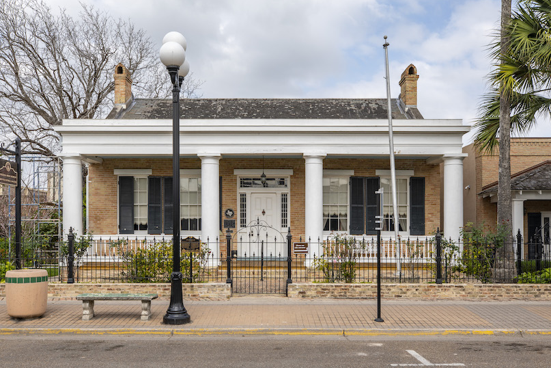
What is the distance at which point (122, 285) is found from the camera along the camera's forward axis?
11.1 metres

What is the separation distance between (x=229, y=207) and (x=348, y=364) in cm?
1018

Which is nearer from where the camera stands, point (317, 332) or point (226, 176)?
point (317, 332)

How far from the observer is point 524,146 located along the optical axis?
20414mm

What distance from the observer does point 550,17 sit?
1095 centimetres

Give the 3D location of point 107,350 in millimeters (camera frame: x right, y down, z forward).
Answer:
(-2605, 2577, 7612)

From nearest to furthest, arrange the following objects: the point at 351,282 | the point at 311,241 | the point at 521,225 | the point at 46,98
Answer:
the point at 351,282
the point at 311,241
the point at 521,225
the point at 46,98

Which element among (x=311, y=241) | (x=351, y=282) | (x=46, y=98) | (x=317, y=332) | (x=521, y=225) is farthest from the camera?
(x=46, y=98)

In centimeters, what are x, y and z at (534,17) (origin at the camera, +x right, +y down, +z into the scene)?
(604, -389, 1148)

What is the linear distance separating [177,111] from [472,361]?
6406 mm

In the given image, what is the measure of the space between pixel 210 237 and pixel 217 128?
324 cm

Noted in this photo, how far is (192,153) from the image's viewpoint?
582 inches

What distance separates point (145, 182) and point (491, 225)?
13.5m

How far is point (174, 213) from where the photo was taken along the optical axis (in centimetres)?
894

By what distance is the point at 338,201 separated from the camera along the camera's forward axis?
55.1ft

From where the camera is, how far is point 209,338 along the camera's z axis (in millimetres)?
8426

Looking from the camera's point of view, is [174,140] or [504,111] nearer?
[174,140]

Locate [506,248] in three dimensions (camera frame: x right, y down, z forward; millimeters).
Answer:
(5555, 1552, 11913)

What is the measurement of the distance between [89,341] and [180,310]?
1.65 m

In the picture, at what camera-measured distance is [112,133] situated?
1472 centimetres

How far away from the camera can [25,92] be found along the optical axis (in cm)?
2555

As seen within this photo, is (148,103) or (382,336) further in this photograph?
(148,103)

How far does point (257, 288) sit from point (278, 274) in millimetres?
1449
